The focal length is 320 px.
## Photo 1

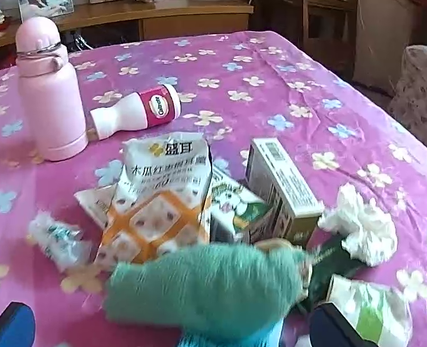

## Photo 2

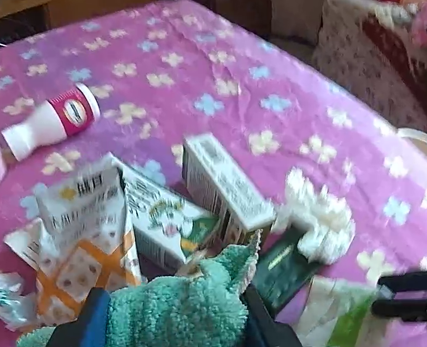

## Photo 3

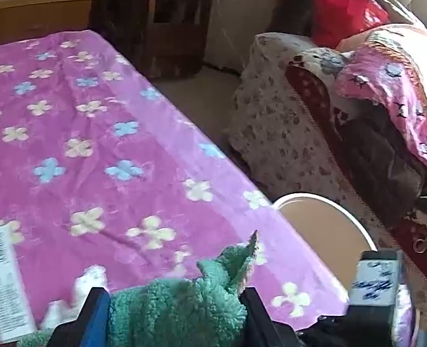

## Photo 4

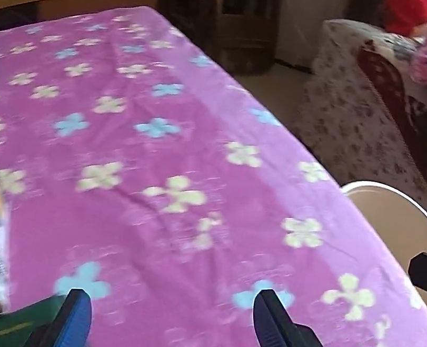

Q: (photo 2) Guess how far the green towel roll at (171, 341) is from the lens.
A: 9.4 centimetres
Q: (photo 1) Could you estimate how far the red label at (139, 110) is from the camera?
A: 37.5 centimetres
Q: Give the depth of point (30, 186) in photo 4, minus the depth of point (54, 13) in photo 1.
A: -96.5 centimetres
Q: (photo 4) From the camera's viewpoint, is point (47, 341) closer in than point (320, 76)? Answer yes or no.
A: yes
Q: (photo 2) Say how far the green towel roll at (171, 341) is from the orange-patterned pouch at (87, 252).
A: 11.5 centimetres
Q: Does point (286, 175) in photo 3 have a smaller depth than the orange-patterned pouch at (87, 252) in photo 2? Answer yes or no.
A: no
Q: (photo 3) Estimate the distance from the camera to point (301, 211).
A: 62.5 centimetres
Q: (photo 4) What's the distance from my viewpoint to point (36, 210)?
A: 23.4 centimetres
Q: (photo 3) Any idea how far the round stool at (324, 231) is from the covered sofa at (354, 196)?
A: 23.5 centimetres
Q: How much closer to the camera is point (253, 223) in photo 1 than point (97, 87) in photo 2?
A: 17.5 centimetres
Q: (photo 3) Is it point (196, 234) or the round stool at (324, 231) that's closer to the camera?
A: point (196, 234)
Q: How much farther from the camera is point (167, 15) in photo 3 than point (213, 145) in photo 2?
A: 116.0 centimetres
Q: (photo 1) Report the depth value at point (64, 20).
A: 116.7 centimetres
